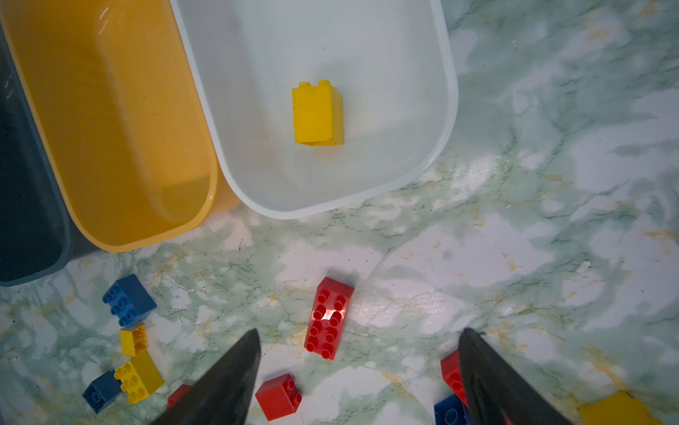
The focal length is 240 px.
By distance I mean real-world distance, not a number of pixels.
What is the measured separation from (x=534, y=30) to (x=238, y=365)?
10.28 inches

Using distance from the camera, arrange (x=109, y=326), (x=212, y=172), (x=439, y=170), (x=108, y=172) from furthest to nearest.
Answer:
(x=109, y=326)
(x=108, y=172)
(x=439, y=170)
(x=212, y=172)

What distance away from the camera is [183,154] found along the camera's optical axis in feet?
0.81

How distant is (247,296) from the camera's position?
25.5 centimetres

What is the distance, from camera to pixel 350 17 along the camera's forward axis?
0.643ft

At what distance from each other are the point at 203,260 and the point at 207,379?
23.0cm

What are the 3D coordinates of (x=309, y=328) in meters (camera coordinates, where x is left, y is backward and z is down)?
(0.044, -0.222, 0.106)

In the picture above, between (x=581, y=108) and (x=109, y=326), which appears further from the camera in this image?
(x=109, y=326)

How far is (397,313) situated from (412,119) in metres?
0.16

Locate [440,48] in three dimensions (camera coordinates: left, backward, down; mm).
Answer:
(-46, -131, -82)

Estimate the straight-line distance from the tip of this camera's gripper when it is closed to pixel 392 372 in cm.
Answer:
17.3

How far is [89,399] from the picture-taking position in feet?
1.00

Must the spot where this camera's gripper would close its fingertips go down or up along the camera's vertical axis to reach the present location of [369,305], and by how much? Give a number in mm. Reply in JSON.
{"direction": "down", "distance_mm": 37}

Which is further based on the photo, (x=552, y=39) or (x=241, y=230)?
(x=241, y=230)

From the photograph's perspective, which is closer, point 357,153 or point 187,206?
point 357,153

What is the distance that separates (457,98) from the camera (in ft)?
0.43

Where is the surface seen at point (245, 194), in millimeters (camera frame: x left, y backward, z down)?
(78, -166, -8)

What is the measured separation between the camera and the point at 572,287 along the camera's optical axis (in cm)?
19.0

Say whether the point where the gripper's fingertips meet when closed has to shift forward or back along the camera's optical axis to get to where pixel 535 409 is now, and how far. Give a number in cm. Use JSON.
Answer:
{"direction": "back", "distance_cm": 3.7}

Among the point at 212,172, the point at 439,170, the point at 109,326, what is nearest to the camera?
the point at 212,172

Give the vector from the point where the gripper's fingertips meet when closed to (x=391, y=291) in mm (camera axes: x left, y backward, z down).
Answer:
(-34, -127, 22)

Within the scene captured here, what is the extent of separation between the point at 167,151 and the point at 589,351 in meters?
0.43

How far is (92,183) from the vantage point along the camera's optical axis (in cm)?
22.1

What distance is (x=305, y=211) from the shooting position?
158 mm

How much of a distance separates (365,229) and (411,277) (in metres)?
0.06

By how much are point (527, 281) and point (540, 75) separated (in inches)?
5.95

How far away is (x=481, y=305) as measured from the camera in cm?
20.6
